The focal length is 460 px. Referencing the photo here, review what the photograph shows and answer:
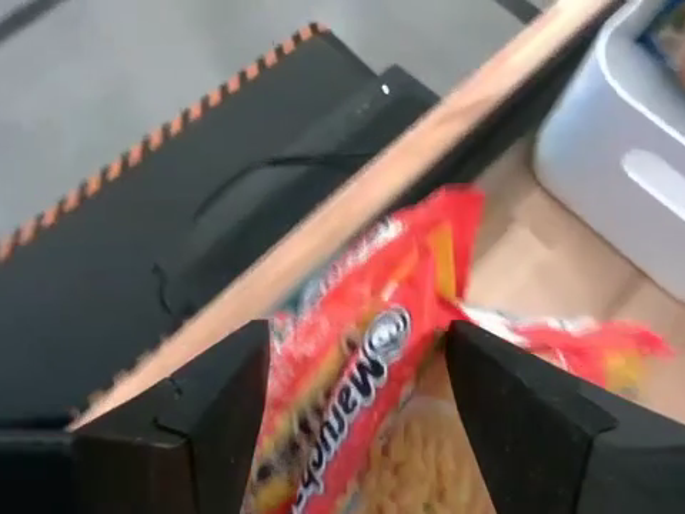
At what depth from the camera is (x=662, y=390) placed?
222 millimetres

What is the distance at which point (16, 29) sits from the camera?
127.8 cm

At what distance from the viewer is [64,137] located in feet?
3.887

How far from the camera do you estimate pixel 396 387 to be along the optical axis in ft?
0.382

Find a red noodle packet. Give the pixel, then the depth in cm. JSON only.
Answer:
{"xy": [367, 344], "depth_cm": 11.5}

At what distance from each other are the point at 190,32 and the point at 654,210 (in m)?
1.384

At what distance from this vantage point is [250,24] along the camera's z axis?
1315 mm

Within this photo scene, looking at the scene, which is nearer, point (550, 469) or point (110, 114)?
point (550, 469)

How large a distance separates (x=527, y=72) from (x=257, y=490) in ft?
0.799

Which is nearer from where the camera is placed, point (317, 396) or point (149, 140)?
point (317, 396)

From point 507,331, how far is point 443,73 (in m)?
1.301

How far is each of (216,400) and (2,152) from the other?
1437mm

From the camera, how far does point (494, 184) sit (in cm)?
24.8

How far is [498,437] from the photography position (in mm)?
82

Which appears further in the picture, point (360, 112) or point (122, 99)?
point (122, 99)

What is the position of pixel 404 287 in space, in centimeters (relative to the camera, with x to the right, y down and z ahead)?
(1.6, 0.8, 12.2)

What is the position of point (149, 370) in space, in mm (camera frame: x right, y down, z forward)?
(-84, 49, 195)

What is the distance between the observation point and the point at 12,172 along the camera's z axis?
3.774 ft
